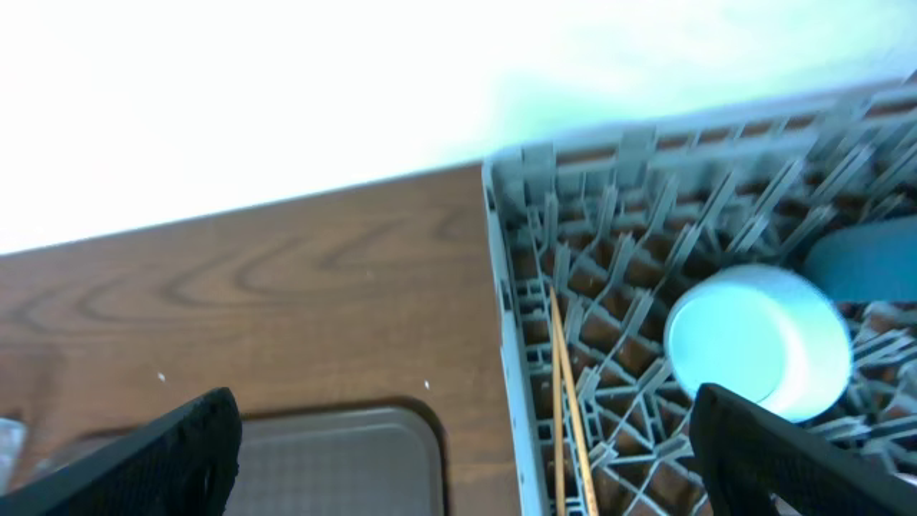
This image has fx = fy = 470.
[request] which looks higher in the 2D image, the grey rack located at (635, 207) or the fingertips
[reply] the grey rack located at (635, 207)
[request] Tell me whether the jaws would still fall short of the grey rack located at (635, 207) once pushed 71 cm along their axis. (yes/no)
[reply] no
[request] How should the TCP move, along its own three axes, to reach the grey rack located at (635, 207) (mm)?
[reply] right by 187 mm; down by 85 mm; forward by 394 mm
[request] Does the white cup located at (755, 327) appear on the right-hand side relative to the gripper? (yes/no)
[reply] yes
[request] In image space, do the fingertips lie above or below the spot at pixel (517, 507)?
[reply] above
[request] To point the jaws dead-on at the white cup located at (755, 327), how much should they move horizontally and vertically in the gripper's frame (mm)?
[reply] right by 204 mm; down by 104 mm
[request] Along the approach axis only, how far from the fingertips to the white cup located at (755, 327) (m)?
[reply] 0.195 m
